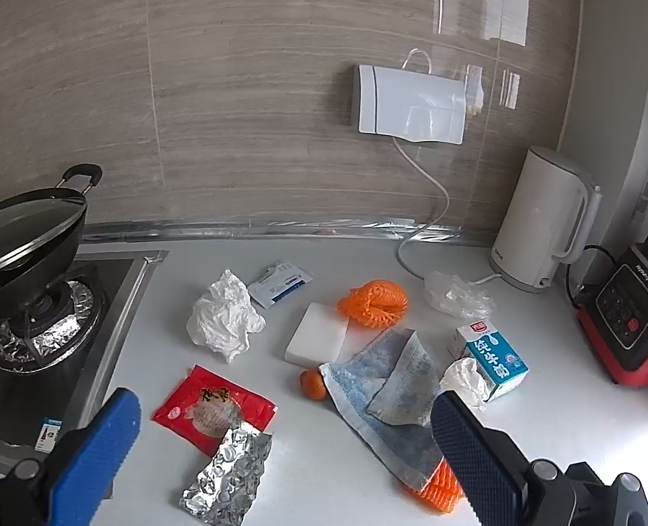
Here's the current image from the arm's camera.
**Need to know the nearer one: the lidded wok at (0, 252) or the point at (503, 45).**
The lidded wok at (0, 252)

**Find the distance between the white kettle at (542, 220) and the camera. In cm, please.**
54.3 cm

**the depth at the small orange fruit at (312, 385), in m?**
0.386 m

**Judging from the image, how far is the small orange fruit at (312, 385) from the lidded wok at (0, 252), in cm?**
38.6 cm

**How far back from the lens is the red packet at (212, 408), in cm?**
36.0 cm

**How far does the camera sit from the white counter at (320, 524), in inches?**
10.7 in

